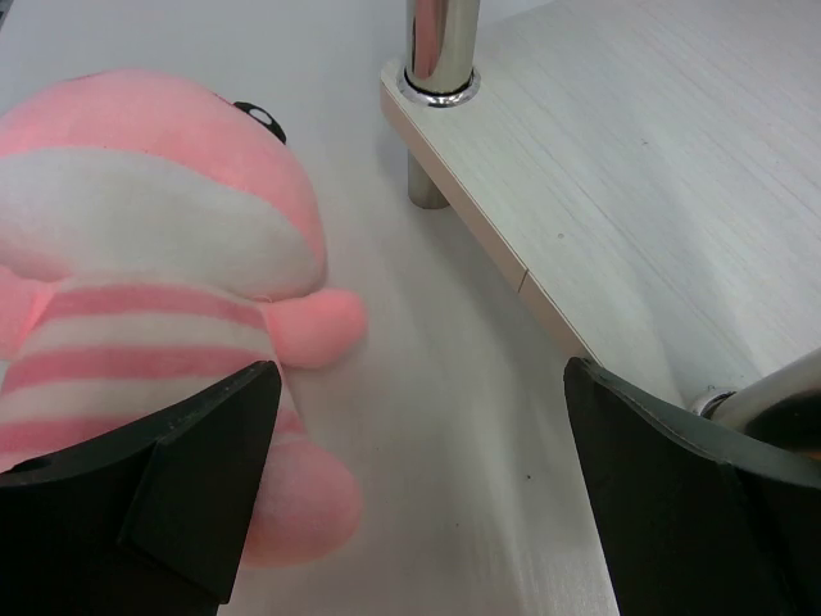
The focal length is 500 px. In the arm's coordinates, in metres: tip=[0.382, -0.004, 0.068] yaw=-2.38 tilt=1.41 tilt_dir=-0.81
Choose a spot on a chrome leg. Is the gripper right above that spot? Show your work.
Chrome leg: pixel (436, 51)
Going straight down, the gripper lands at: (419, 428)
Gap right in the picture ≈ 0.005 m
Gap up in the picture ≈ 0.105 m
Picture right, in the arm's axes = (cos(yaw), sin(yaw)) = (cos(-2.38), sin(-2.38)) = (-0.724, -0.690)
Picture up, in the arm's axes = (-sin(yaw), cos(yaw)) = (0.690, -0.724)
Move = gap right × picture right + gap up × picture up = 0.005 × (-0.724, -0.690) + 0.105 × (0.690, -0.724) = (0.069, -0.079) m
Goal = tip + move = (0.382, -0.004) + (0.069, -0.079) = (0.451, -0.083) m
Distance to move = √(0.069² + (-0.079)²) = 0.105 m
Lined up (within 0.02 m)? 0.105 ≥ 0.02, so no
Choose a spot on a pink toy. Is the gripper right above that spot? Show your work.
Pink toy: pixel (154, 257)
Going straight down, the gripper lands at: (419, 428)
Gap right in the picture ≈ -0.081 m
Gap up in the picture ≈ 0.031 m
Picture right, in the arm's axes = (cos(yaw), sin(yaw)) = (cos(-2.38), sin(-2.38)) = (-0.724, -0.690)
Picture up, in the arm's axes = (-sin(yaw), cos(yaw)) = (0.690, -0.724)
Move = gap right × picture right + gap up × picture up = -0.081 × (-0.724, -0.690) + 0.031 × (0.690, -0.724) = (0.080, 0.033) m
Goal = tip + move = (0.382, -0.004) + (0.080, 0.033) = (0.462, 0.029) m
Distance to move = √(0.080² + 0.033²) = 0.087 m
Lined up (within 0.02 m)? 0.087 ≥ 0.02, so no
